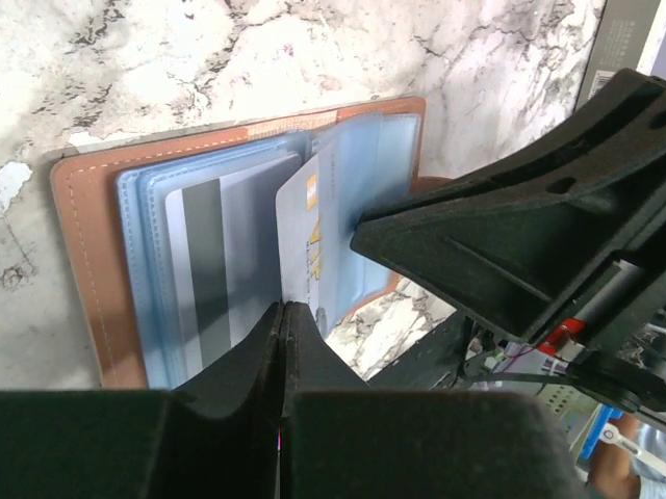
### hey which is further back, the point at x=333, y=413 or the point at x=235, y=230
the point at x=235, y=230

### If I'm looking through this camera, how far away is the point at x=288, y=278 (inches)?
approx. 5.9 inches

### How far does the camera sit from the point at x=314, y=62 (inches)?
approx. 6.2 inches

### Estimate the true distance between the point at x=383, y=375 and the point at x=314, y=62. [inches]
approx. 8.3 inches

